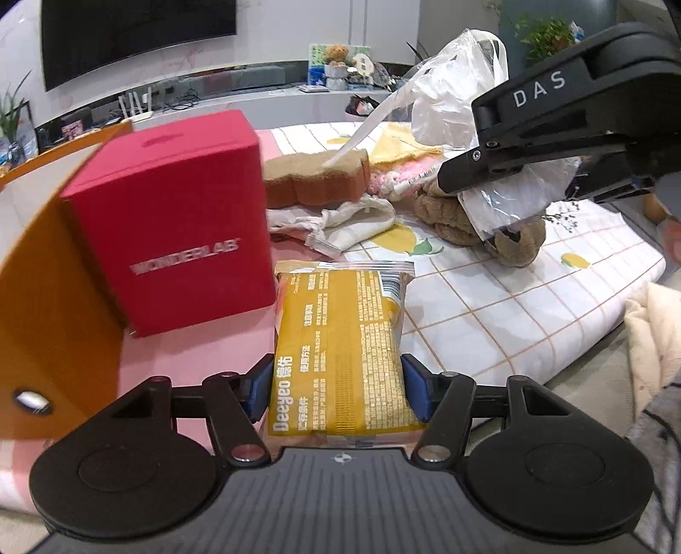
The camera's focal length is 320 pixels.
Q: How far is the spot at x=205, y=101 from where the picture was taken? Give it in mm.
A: About 1408 mm.
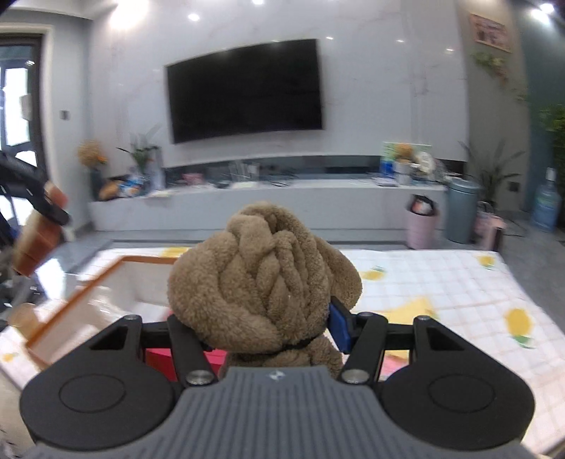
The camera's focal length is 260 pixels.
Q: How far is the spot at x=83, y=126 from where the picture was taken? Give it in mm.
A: About 1963 mm.
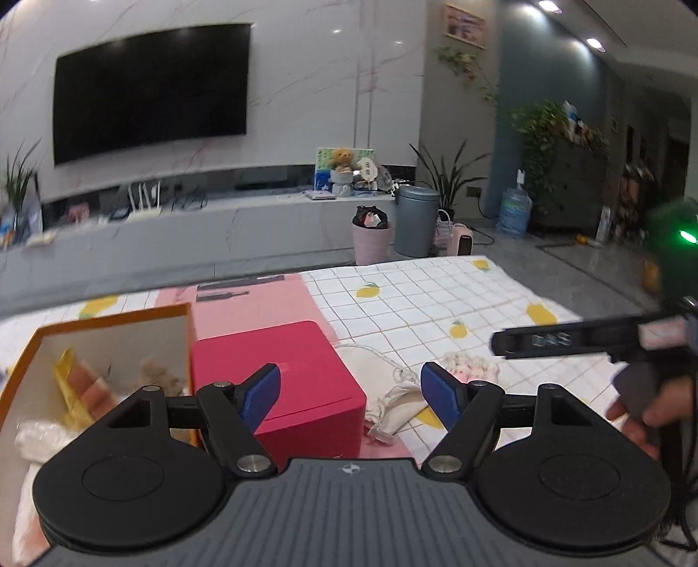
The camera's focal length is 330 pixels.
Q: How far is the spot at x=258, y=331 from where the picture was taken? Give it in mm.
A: About 281 mm.
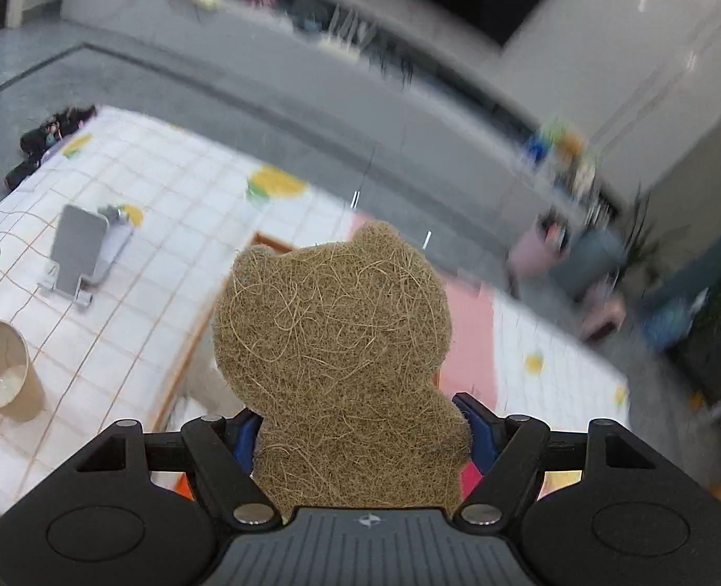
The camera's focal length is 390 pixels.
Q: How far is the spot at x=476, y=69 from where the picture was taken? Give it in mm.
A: About 1530 mm.
